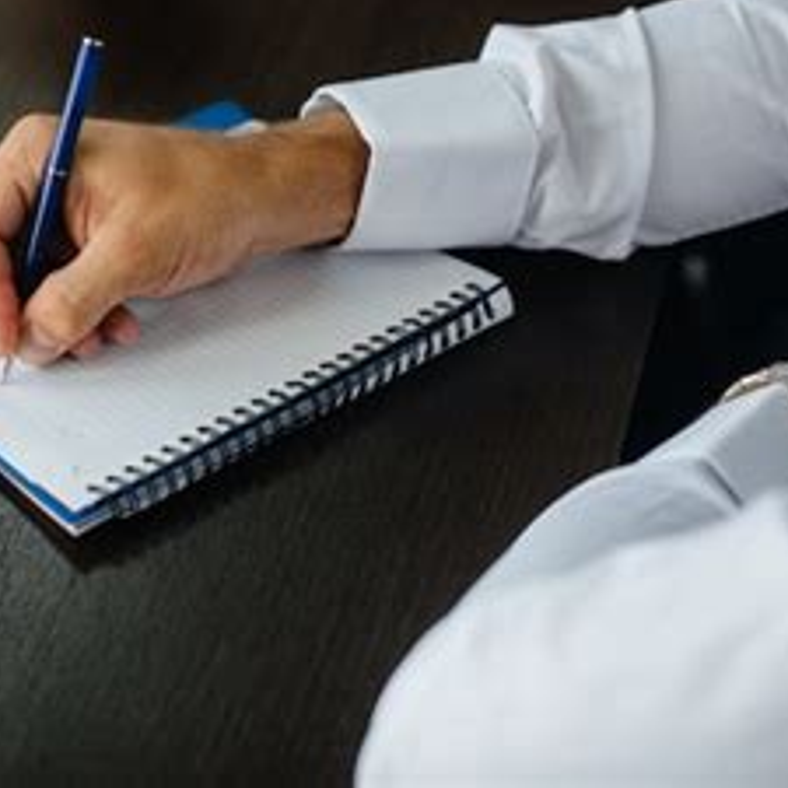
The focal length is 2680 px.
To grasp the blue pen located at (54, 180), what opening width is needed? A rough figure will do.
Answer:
1cm
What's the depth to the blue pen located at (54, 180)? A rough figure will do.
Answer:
95cm
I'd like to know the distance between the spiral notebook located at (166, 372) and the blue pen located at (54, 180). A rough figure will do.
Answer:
8cm
